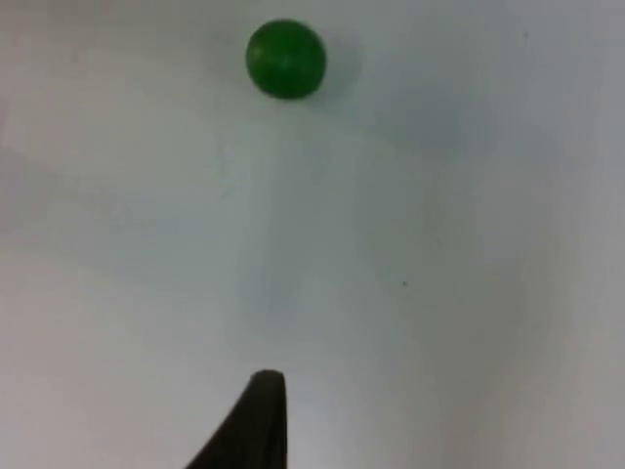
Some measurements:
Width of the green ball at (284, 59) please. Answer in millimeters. 46
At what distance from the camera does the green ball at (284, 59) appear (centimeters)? 32.4
